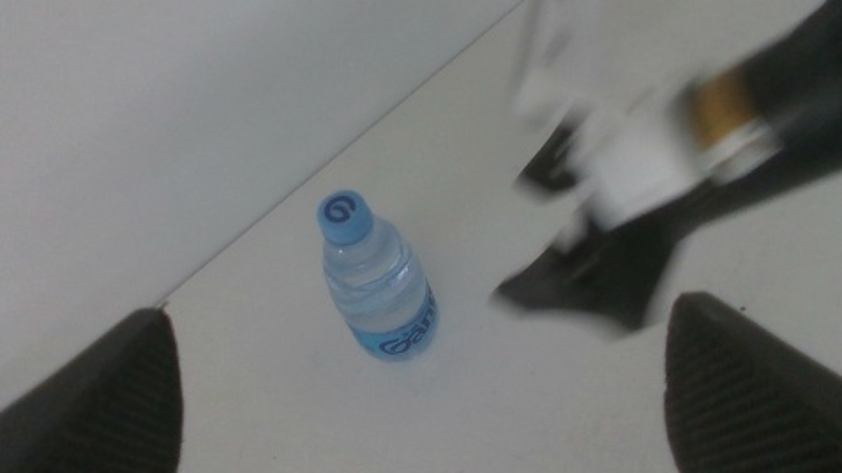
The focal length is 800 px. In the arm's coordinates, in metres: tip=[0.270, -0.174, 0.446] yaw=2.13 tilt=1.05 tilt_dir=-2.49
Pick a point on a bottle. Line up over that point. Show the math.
Bottle: at (380, 277)
Where the gripper would land: below the picture
Gap right in the picture: about -0.073 m
Gap up in the picture: about 0.211 m
Picture right, in the arm's axes = (cos(yaw), sin(yaw)) = (cos(2.13), sin(2.13)) = (-0.531, 0.848)
Picture up, in the arm's axes = (-sin(yaw), cos(yaw)) = (-0.848, -0.531)
Move = gap right * picture right + gap up * picture up = -0.073 * (-0.531, 0.848) + 0.211 * (-0.848, -0.531) = (-0.140, -0.174) m
Goal = tip + move = (0.270, -0.174) + (-0.140, -0.174) = (0.130, -0.348) m
Distance to move = sqrt((-0.140)^2 + (-0.174)^2) = 0.223 m
Lined up already (within 0.02 m)? 0.223 >= 0.02, so no
